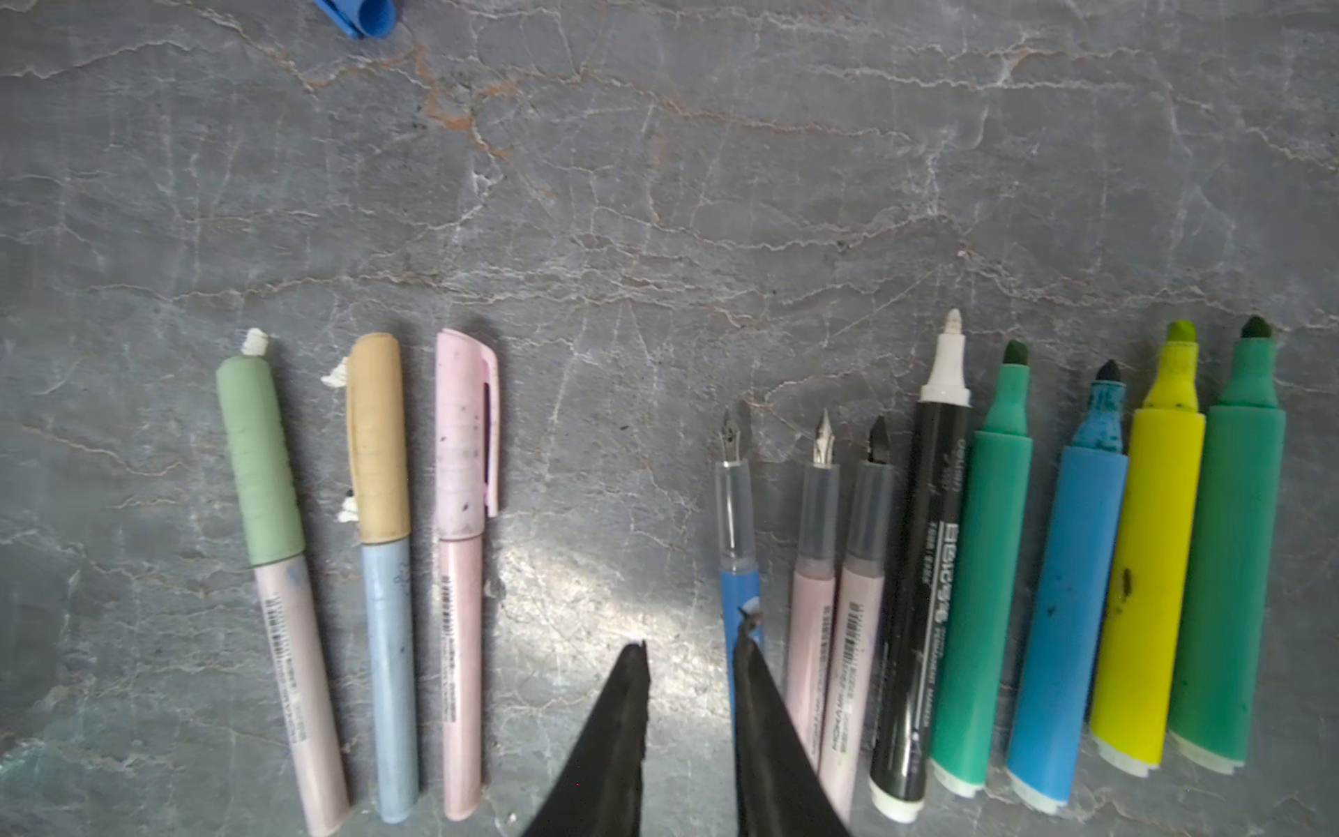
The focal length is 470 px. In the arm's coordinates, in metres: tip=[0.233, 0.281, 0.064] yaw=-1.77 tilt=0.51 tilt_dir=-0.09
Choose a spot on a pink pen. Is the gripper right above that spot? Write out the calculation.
Pink pen: pixel (467, 361)
Where the gripper would land: (690, 581)
Gap right in the image ≈ -0.065 m
Gap up in the image ≈ 0.063 m
Image right, in the arm's axes = (cos(yaw), sin(yaw)) = (cos(-1.77), sin(-1.77)) = (-0.198, -0.980)
Image up, in the arm's axes = (-sin(yaw), cos(yaw)) = (0.980, -0.198)
Move = gap right · image right + gap up · image up = -0.065 · (-0.198, -0.980) + 0.063 · (0.980, -0.198) = (0.075, 0.051) m
Target = tip + move = (0.233, 0.281) + (0.075, 0.051) = (0.308, 0.332) m
Length of the move = √(0.075² + 0.051²) = 0.091 m
Lined up (within 0.02 m)? 0.091 ≥ 0.02, so no
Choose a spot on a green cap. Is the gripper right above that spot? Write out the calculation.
Green cap: pixel (267, 498)
Where the gripper would land: (690, 581)
Gap right in the image ≈ -0.127 m
Gap up in the image ≈ 0.025 m
Image right, in the arm's axes = (cos(yaw), sin(yaw)) = (cos(-1.77), sin(-1.77)) = (-0.198, -0.980)
Image up, in the arm's axes = (-sin(yaw), cos(yaw)) = (0.980, -0.198)
Move = gap right · image right + gap up · image up = -0.127 · (-0.198, -0.980) + 0.025 · (0.980, -0.198) = (0.050, 0.120) m
Target = tip + move = (0.233, 0.281) + (0.050, 0.120) = (0.283, 0.401) m
Length of the move = √(0.050² + 0.120²) = 0.130 m
Lined up (within 0.02 m)? 0.130 ≥ 0.02, so no
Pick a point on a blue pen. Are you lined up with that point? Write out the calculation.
Blue pen: pixel (1090, 486)
Where the gripper would land: (690, 581)
Gap right in the image ≈ 0.113 m
Gap up in the image ≈ 0.030 m
Image right, in the arm's axes = (cos(yaw), sin(yaw)) = (cos(-1.77), sin(-1.77)) = (-0.198, -0.980)
Image up, in the arm's axes = (-sin(yaw), cos(yaw)) = (0.980, -0.198)
Move = gap right · image right + gap up · image up = 0.113 · (-0.198, -0.980) + 0.030 · (0.980, -0.198) = (0.007, -0.117) m
Target = tip + move = (0.233, 0.281) + (0.007, -0.117) = (0.240, 0.164) m
Length of the move = √(0.007² + (-0.117)²) = 0.117 m
Lined up (within 0.02 m)? 0.117 ≥ 0.02, so no
